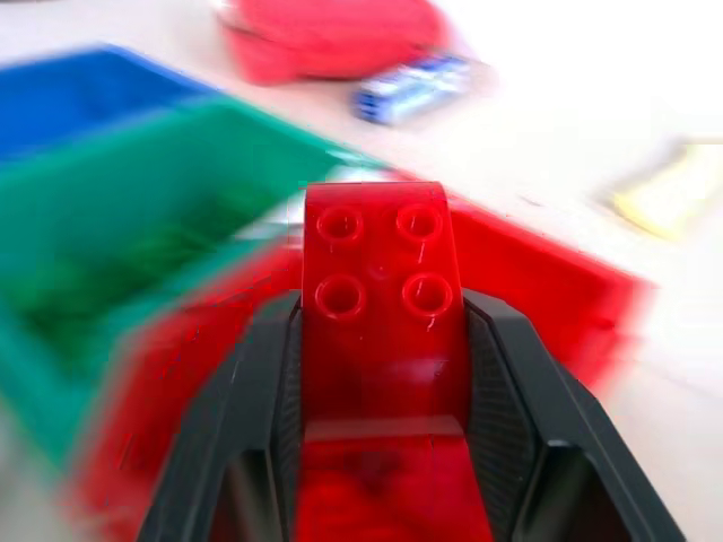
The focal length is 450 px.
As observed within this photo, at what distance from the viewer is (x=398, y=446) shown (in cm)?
8.3

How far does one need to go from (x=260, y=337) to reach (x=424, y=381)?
0.030 metres

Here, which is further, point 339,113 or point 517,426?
point 339,113

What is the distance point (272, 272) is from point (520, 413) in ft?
0.356

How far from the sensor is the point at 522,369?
6.4cm

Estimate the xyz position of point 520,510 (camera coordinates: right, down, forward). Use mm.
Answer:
(23, 34, 62)

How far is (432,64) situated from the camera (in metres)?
0.484

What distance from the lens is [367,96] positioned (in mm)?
433

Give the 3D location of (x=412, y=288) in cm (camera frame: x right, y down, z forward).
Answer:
(1.1, 0.3, 8.4)

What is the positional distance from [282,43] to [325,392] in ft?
1.522

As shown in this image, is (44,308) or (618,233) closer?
(44,308)

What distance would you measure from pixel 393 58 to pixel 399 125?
0.389 feet

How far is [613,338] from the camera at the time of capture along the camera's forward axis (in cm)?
14.5

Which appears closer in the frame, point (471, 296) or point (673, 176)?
point (471, 296)

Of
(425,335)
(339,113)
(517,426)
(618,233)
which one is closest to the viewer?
(517,426)

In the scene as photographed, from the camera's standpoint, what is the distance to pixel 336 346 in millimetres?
81

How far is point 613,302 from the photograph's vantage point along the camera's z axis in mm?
156

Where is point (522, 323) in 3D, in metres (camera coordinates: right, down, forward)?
(0.028, 0.009, 0.074)

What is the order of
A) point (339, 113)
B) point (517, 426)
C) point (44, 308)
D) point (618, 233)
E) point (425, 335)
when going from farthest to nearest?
point (339, 113), point (618, 233), point (44, 308), point (425, 335), point (517, 426)

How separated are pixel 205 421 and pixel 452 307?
1.83 inches

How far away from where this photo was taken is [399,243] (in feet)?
0.293

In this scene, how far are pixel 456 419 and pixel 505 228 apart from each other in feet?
0.426

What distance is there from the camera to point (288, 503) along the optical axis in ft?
0.204
